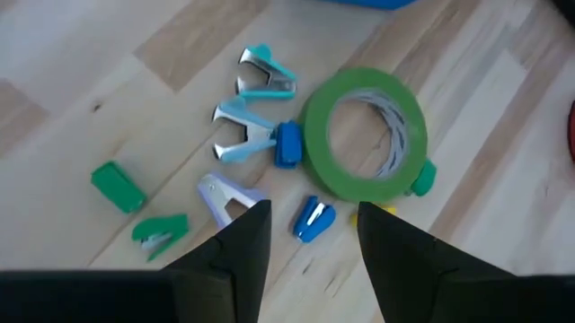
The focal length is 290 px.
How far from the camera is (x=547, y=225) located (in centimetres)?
33.8

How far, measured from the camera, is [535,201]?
1.101ft

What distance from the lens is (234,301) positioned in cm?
6.1

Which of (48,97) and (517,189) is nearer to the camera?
(48,97)

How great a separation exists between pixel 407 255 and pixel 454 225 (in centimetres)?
27.7

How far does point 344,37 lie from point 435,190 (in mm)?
180

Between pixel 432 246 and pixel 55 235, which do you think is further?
pixel 55 235

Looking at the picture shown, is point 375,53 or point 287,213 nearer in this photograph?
point 287,213

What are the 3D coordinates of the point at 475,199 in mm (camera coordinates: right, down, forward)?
(202, 39, 312)

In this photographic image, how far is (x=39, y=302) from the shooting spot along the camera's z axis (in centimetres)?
3.6

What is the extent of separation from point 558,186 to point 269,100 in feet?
1.18

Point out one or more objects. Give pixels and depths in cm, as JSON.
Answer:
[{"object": "small blue stapler", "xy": [314, 218], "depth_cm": 24.7}, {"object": "green mini stapler", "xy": [161, 233], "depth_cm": 21.5}, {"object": "lilac staple remover", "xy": [229, 195], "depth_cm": 23.1}, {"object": "green block", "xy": [118, 187], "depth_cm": 20.3}]

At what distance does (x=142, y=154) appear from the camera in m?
0.23

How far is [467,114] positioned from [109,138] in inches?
13.73

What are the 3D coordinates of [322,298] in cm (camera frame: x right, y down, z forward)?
(3.1, 12.0, 25.9)

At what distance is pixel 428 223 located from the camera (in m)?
0.29

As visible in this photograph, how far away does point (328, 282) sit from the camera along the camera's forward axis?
262 mm

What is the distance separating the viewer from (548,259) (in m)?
0.34
